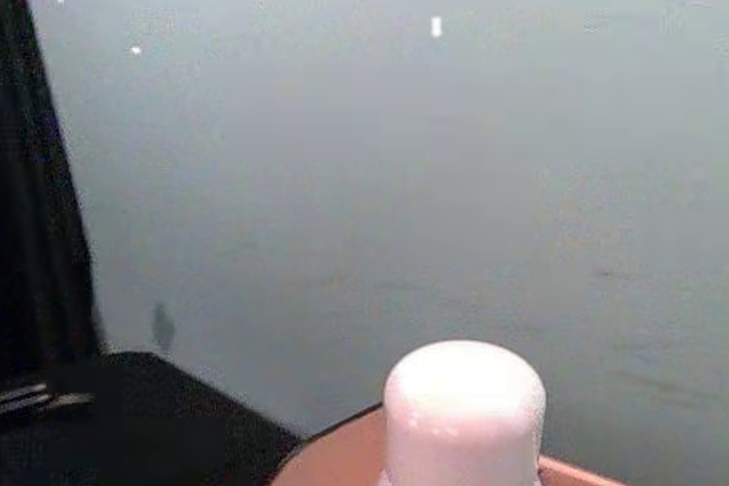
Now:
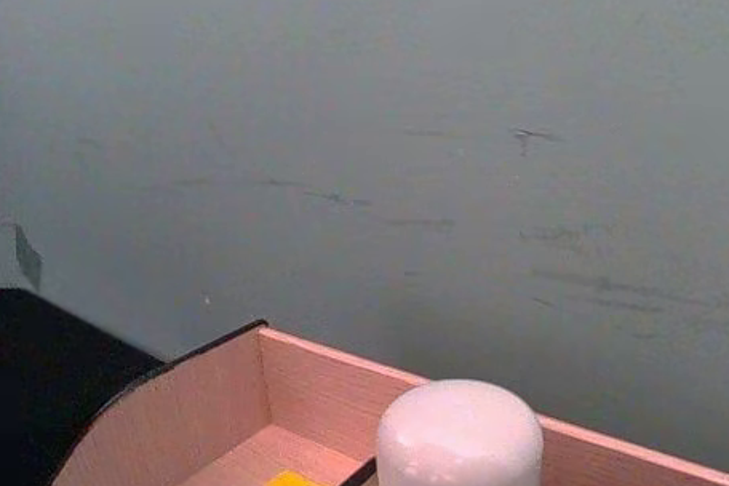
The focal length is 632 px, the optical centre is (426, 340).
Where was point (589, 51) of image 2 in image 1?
[654, 219]
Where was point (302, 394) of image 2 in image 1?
hidden
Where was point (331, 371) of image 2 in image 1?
hidden
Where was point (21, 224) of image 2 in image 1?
[162, 301]
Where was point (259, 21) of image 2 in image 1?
[400, 171]
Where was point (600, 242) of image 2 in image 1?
[660, 353]
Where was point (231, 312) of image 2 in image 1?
[346, 386]
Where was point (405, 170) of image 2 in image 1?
[508, 288]
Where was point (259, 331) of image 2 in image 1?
hidden
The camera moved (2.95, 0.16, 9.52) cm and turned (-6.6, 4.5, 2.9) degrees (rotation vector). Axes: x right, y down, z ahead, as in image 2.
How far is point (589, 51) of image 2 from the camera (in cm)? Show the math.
Same point in image 1: (654, 219)
Lens distortion: small
Corrected for the turn = (654, 219) rotated by (6.6, -4.5, -2.9) degrees = (597, 135)
Disparity in y = 135 − 51 = 84 px
Pixels from centre = 135 − 340 = -205 px
Depth = (focal length × move down − pixels from centre × move ahead) / disparity = (632 × 0.16 − (-205) × 9.52) / 84 = (101.12 − (-1951.6)) / 84 = 2052.72 / 84 = 24.4 cm
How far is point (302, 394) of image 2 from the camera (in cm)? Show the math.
Same point in image 1: hidden, so can't triangulate
Estimated depth ≈ 29.9 cm
